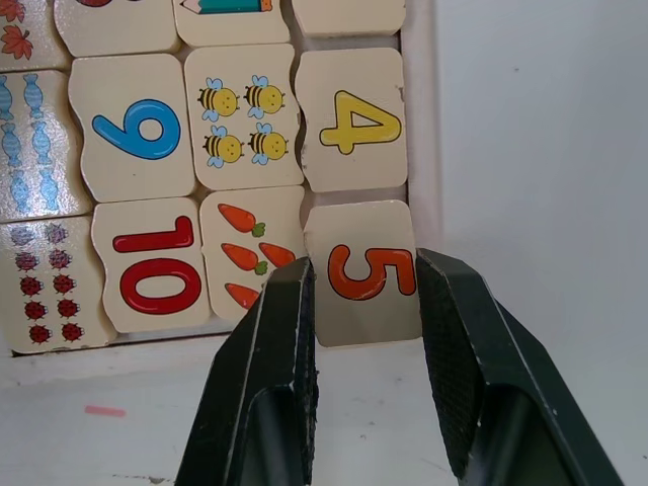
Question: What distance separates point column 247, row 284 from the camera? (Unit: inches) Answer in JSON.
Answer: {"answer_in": 4.2}

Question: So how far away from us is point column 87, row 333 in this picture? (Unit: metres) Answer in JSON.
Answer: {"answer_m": 0.106}

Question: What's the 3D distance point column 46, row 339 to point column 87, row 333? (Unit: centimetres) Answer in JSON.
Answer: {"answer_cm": 1.2}

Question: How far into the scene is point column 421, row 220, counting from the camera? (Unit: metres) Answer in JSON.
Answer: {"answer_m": 0.108}

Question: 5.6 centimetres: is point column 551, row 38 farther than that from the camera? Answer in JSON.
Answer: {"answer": true}

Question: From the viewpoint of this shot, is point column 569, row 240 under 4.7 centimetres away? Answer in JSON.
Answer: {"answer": false}

